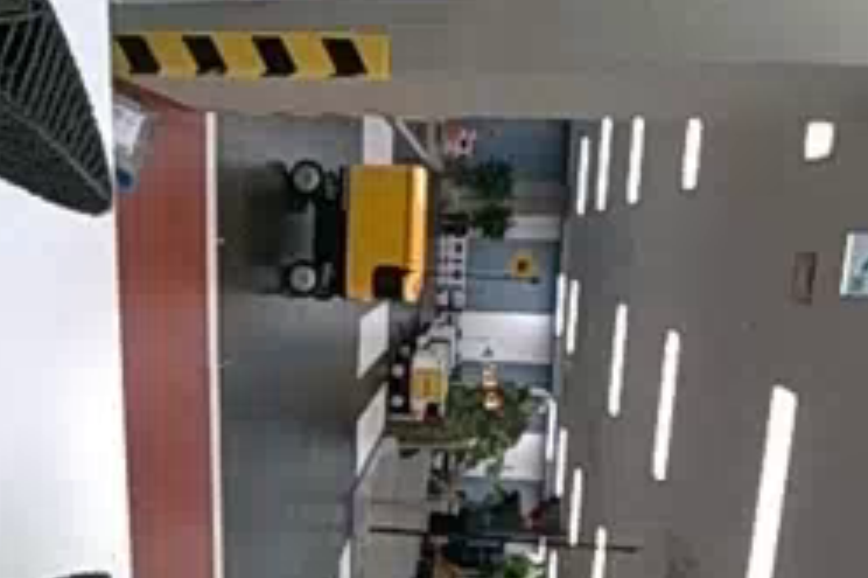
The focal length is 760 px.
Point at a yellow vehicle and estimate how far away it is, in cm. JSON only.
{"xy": [358, 229], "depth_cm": 405.7}
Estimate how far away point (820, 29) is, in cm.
181.6
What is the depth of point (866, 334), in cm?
318.3
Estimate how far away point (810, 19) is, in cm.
181.3
